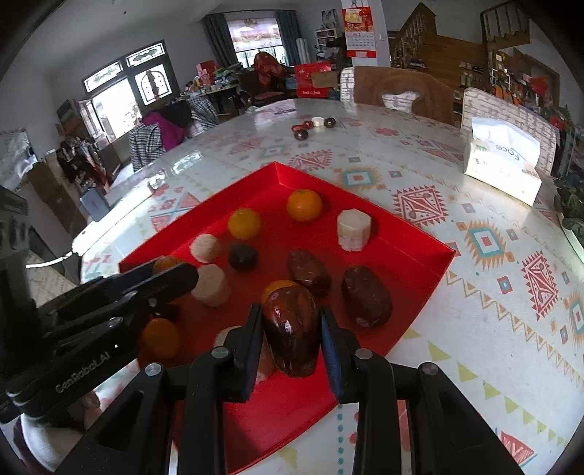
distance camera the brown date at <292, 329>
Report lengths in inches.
approximately 3.7 inches
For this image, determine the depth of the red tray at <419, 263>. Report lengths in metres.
approximately 0.172 metres
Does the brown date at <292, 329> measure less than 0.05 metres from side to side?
yes
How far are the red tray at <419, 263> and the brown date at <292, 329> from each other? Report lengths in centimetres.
approximately 13.9 centimetres
